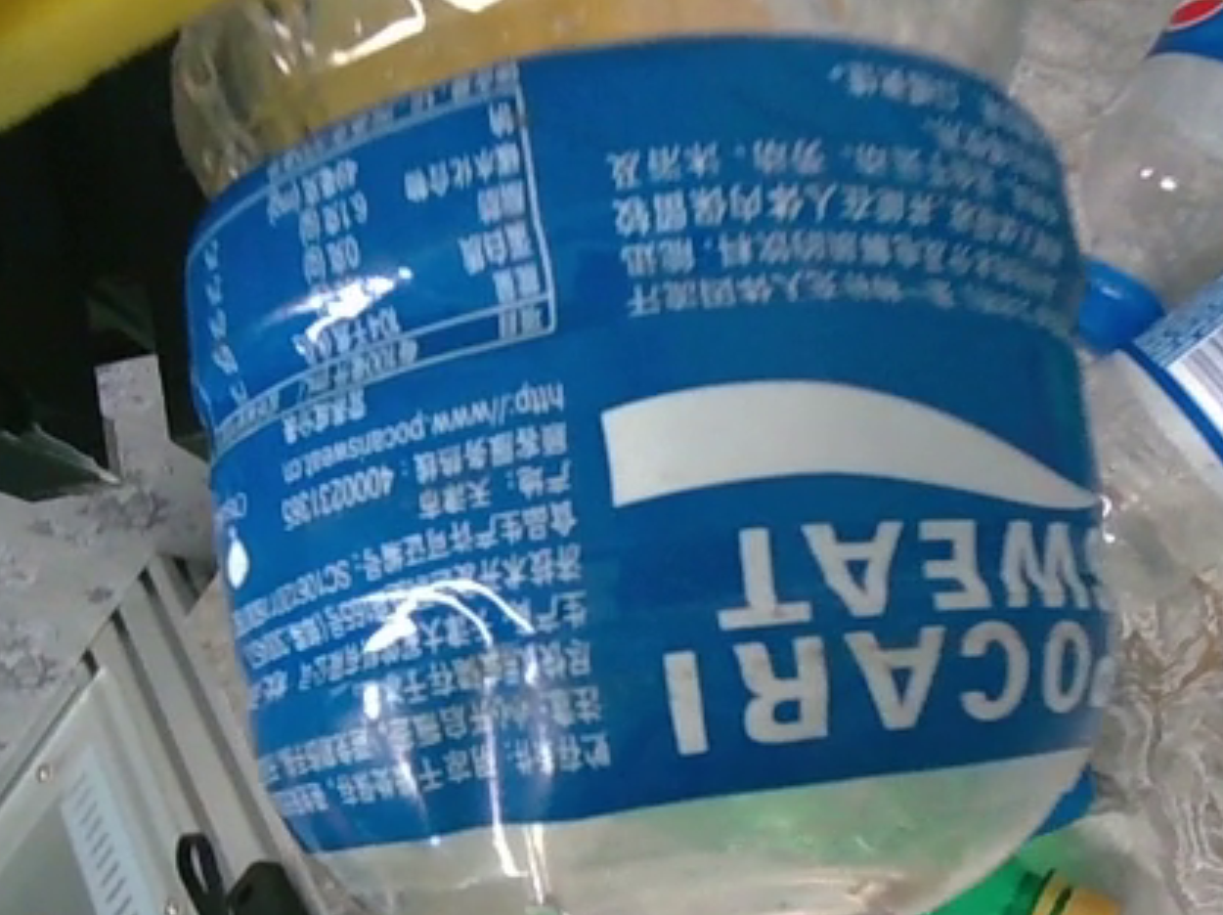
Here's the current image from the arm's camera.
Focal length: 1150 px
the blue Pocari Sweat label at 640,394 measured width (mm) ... 62
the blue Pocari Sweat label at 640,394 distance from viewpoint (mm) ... 67
